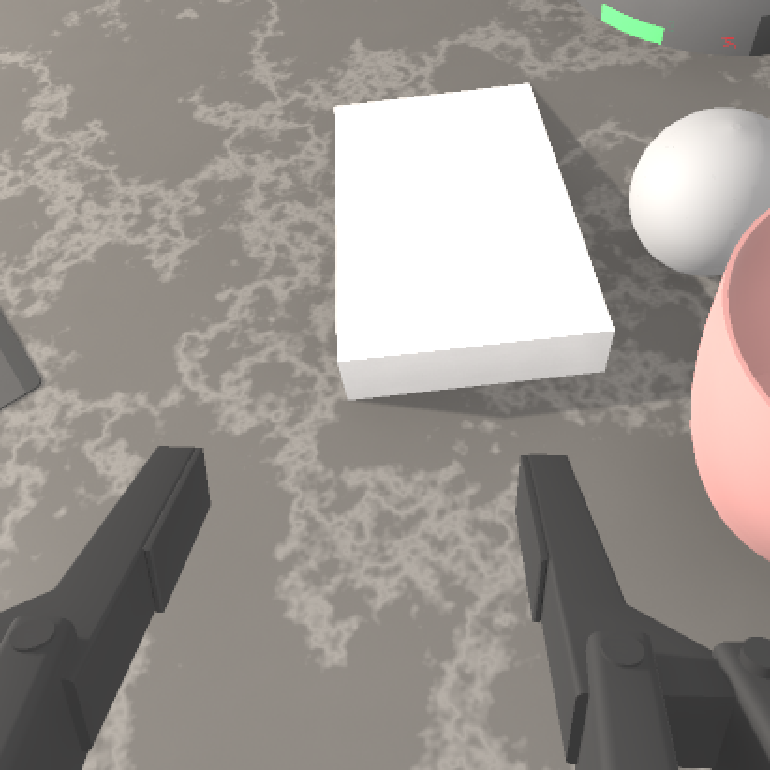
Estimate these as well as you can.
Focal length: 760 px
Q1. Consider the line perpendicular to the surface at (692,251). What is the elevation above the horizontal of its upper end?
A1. 3°.

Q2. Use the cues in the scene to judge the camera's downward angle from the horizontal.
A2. 56°.

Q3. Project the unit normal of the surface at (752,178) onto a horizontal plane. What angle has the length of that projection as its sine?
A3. 38°.

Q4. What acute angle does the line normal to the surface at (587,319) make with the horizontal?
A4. 82°.

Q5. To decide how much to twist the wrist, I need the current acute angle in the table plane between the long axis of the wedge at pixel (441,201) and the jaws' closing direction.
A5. 84°.

